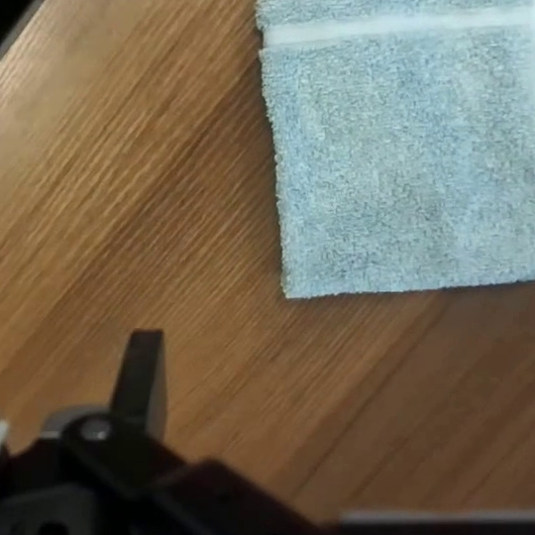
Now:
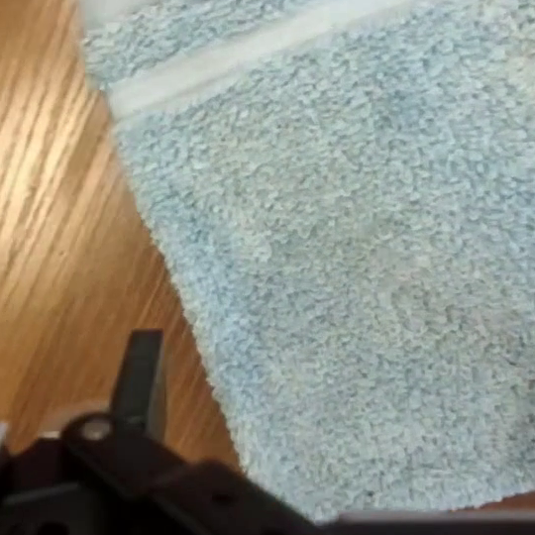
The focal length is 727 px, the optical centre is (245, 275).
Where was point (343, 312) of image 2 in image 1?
[353, 176]
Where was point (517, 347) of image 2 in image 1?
[432, 210]
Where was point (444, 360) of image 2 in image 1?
[396, 211]
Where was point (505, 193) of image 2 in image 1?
[446, 134]
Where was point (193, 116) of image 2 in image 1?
[309, 54]
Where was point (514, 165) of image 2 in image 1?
[453, 122]
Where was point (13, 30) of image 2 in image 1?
out of view
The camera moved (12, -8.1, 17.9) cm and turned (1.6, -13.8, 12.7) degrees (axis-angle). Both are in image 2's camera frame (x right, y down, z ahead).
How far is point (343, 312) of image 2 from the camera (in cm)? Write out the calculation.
Same point in image 1: (353, 176)
Lens distortion: small
Corrected for the turn = (353, 176) rotated by (-1.6, 13.8, -12.7) degrees = (516, 148)
Shift in x = 516 - 343 = 173 px
Pixels from centre = 516 - 245 = 271 px
Depth = (focal length * move right - pixels from centre * move ahead) / shift = (727 * 12 - 271 * 17.9) / 173 = (8724 - 4850.9) / 173 = 3873.1 / 173 = 22.4 cm
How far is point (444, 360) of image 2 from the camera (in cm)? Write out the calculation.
Same point in image 1: (396, 211)
Lens distortion: small
Corrected for the turn = (396, 211) rotated by (-1.6, 13.8, -12.7) degrees = (572, 172)
Shift in y = 172 - 360 = -188 px
Pixels from centre = 172 - 275 = -103 px
Depth = (focal length * move down - pixels from centre * move ahead) / shift = (727 * (-8.1) - (-103) * 17.9) / (-188) = (-5888.7 - (-1843.7)) / (-188) = -4045 / (-188) = 21.5 cm
